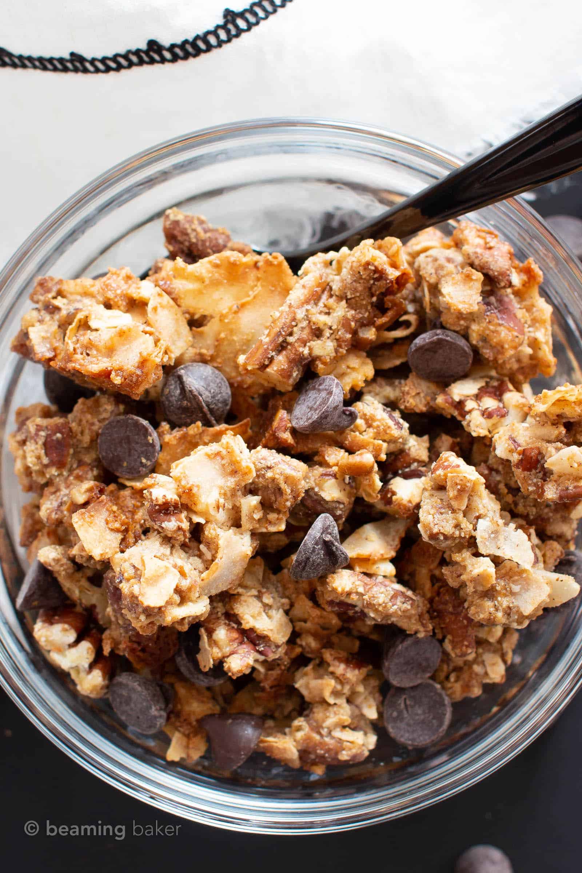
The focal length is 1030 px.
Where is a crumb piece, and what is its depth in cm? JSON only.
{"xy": [327, 313], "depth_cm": 15.1}
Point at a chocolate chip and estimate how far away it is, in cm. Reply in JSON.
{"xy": [195, 395], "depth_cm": 14.8}
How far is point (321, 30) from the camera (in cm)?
18.9
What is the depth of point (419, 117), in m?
0.20
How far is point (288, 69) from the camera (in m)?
0.19
